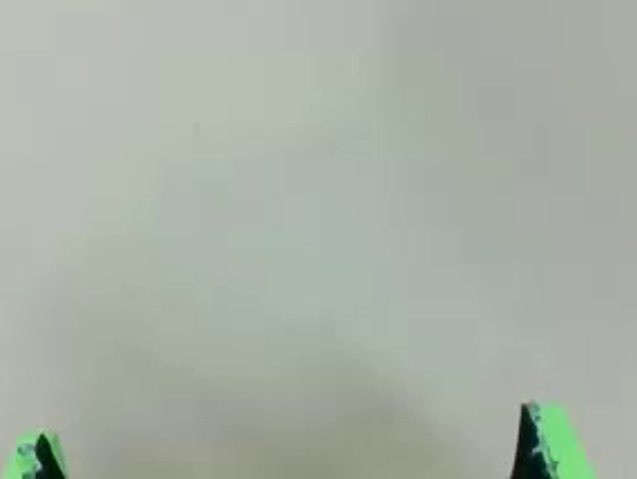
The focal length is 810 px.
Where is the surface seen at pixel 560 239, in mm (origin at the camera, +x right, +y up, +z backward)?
(87, 0, -281)

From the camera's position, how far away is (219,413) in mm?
250

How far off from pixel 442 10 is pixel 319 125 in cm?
6.5

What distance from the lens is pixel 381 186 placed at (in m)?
0.270

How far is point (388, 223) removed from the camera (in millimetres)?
269

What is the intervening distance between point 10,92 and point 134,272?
7.4 cm

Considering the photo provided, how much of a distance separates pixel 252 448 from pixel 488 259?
0.103 m

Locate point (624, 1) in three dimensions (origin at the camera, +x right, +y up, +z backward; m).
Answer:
(0.125, 0.096, -0.300)

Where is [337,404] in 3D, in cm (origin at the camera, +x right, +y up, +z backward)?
(0.6, -5.3, -25.8)

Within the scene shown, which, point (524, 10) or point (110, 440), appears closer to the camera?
point (110, 440)

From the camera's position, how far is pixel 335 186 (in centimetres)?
26.7

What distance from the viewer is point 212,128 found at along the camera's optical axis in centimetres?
26.2

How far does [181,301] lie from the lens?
253mm

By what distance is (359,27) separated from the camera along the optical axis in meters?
0.276

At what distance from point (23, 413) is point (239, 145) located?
0.111 m

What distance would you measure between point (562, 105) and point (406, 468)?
14.3 cm

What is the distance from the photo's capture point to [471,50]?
11.16 inches

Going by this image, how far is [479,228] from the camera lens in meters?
0.275

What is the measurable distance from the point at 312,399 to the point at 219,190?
7.4 cm

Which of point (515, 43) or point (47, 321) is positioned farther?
point (515, 43)

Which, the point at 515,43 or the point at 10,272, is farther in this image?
the point at 515,43
